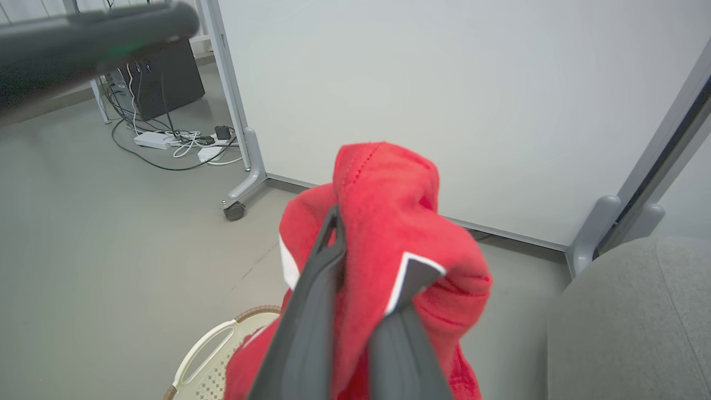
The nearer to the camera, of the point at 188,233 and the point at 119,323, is the point at 119,323.
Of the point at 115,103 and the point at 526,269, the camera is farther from the point at 115,103.
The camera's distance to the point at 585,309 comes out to 0.36 metres.
